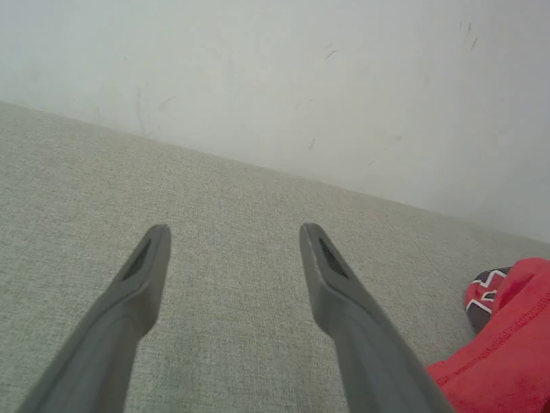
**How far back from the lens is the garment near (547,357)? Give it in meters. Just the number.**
0.174

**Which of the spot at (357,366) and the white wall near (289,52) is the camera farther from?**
white wall near (289,52)

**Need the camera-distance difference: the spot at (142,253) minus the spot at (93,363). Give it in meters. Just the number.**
0.029

